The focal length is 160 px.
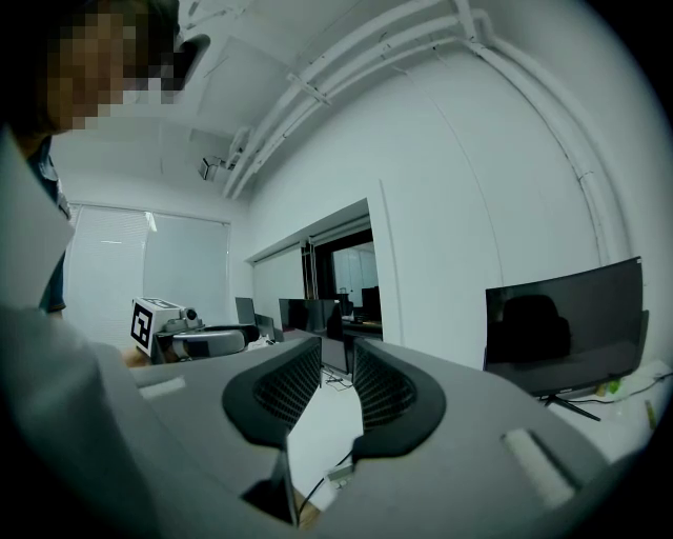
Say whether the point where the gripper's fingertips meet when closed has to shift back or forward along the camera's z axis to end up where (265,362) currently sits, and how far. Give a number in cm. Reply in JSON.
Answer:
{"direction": "back", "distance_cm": 3.7}

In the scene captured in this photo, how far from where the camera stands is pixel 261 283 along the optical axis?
212.0 centimetres

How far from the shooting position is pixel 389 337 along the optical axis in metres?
0.738

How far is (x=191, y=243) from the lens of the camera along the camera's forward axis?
1.745 meters

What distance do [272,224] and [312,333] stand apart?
1.299 metres

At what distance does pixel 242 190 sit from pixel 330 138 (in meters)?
1.959

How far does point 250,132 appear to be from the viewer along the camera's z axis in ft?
4.476

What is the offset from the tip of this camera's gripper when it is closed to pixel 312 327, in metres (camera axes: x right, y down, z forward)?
(-0.120, 0.300, 0.719)

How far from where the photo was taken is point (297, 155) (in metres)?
1.479

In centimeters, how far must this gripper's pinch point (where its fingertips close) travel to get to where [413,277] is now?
70.4

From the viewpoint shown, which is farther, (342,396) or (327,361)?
(327,361)

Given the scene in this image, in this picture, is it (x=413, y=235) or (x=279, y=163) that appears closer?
(x=413, y=235)

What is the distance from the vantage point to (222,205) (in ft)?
6.868

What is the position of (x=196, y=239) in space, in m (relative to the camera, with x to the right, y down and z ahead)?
(-1.971, -0.337, 1.793)

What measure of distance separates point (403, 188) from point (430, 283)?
49.9 centimetres

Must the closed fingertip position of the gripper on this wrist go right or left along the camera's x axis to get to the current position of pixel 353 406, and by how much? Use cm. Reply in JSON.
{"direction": "right", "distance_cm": 8.2}

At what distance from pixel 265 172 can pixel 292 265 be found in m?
1.532

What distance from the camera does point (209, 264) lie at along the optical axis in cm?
190.3

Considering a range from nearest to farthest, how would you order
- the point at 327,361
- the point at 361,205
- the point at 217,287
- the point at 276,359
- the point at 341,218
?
1. the point at 276,359
2. the point at 327,361
3. the point at 361,205
4. the point at 341,218
5. the point at 217,287

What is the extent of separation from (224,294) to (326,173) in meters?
2.108

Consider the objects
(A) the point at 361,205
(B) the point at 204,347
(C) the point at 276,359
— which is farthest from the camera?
(A) the point at 361,205

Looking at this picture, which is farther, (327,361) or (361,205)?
(361,205)

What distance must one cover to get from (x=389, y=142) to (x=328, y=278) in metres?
1.132

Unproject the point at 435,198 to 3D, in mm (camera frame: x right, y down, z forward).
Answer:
(471, -307, 645)

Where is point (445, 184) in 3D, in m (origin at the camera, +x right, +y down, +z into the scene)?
(0.514, -0.370, 0.614)

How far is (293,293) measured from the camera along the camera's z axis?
1598mm

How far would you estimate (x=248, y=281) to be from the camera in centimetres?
226.4
